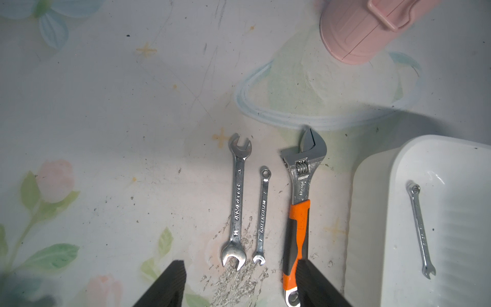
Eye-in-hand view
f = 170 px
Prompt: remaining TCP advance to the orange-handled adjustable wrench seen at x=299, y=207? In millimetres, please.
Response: 100 mm

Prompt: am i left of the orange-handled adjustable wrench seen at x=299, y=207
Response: yep

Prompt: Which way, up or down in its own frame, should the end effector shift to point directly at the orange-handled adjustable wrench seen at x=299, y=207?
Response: down

